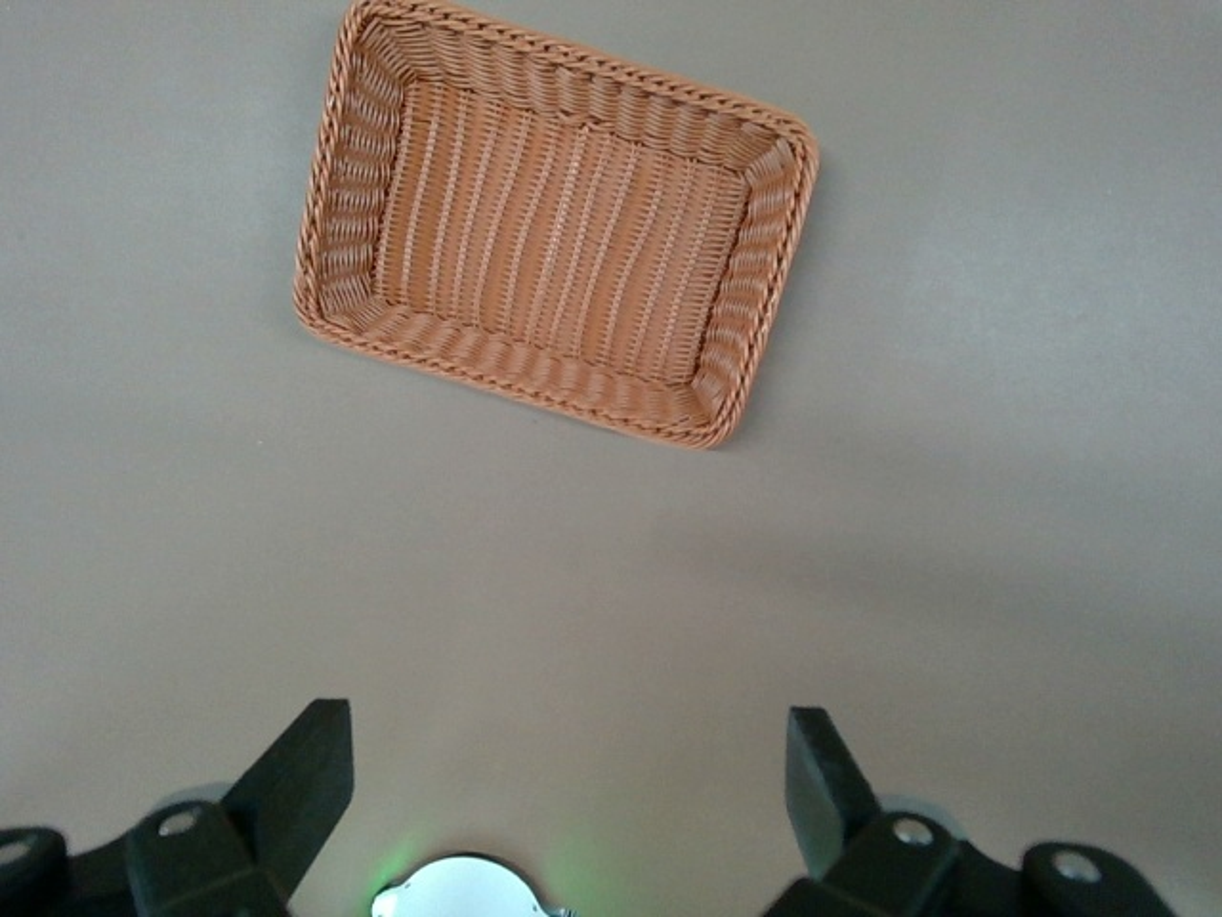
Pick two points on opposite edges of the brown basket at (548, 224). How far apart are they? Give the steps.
True size ≈ 34.3 cm
Edge pixels: (317, 151), (780, 291)
Size in the image = √((780 - 317)² + (291 - 151)²) = 484 px
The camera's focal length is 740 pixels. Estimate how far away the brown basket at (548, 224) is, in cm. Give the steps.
Distance = focal length × true size / size in the image = 740 × 34.3 / 484 = 52.4 cm
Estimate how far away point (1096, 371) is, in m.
0.60
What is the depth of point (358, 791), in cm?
69.8
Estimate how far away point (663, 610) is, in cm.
65.0
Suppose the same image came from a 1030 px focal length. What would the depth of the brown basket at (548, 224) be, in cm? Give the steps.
Distance = focal length × true size / size in the image = 1030 × 34.3 / 484 = 73.0 cm
